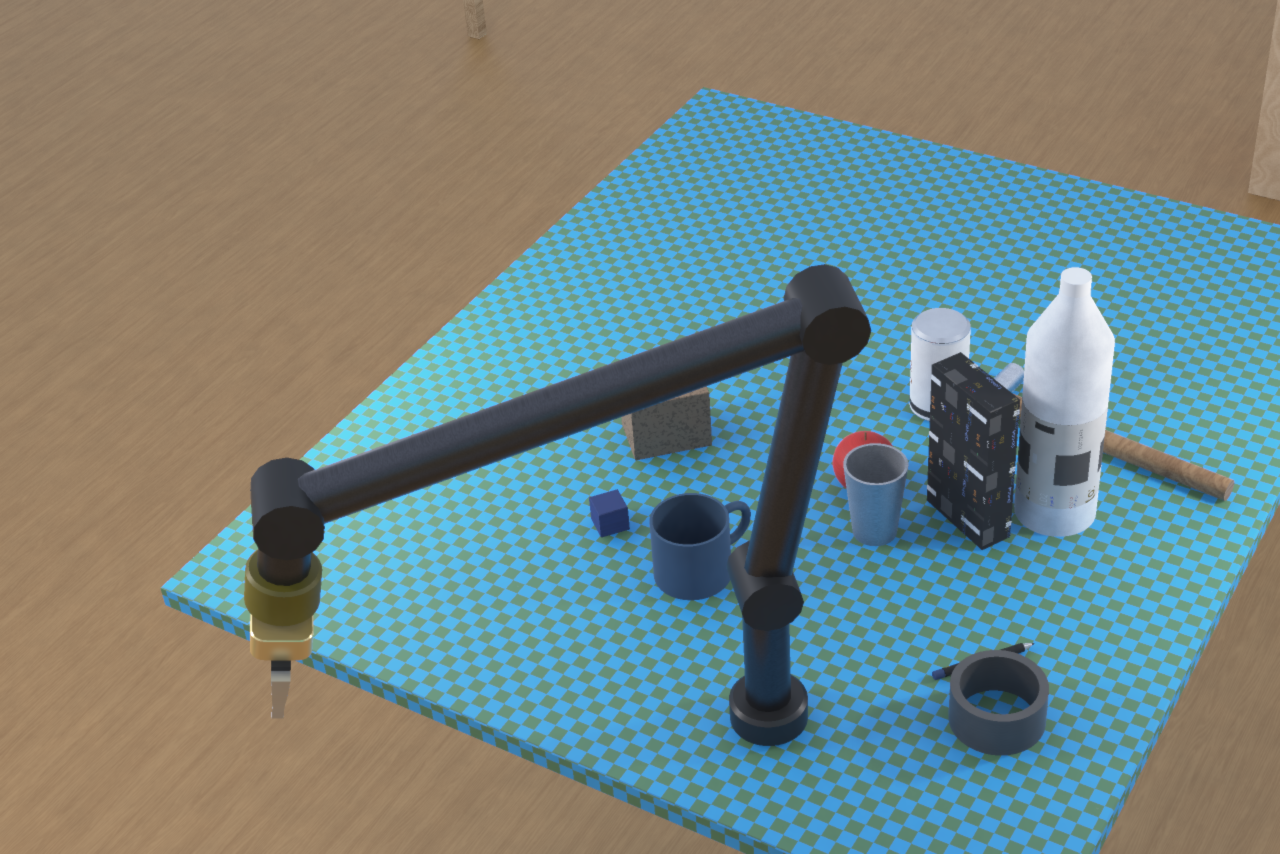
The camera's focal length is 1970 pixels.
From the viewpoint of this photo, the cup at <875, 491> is 207 centimetres away.
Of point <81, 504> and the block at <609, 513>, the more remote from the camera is point <81, 504>.
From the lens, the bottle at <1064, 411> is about 202 centimetres away.
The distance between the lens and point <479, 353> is 245 centimetres.
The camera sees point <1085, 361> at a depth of 198 centimetres.
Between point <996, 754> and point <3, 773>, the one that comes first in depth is point <996, 754>.
